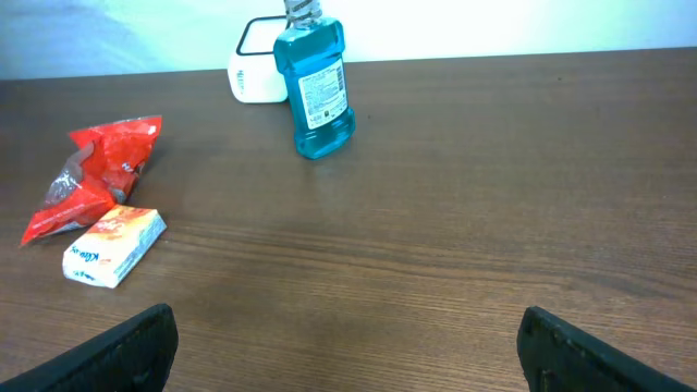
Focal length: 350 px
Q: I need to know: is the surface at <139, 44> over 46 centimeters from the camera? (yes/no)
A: Yes
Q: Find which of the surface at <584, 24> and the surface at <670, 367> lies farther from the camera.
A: the surface at <584, 24>
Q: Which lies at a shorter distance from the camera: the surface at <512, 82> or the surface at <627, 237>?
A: The closer one is the surface at <627, 237>.
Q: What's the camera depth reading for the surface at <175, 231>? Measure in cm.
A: Roughly 34.4 centimeters from the viewpoint.
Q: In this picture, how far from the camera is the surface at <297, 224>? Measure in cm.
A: Around 33.1 centimeters.
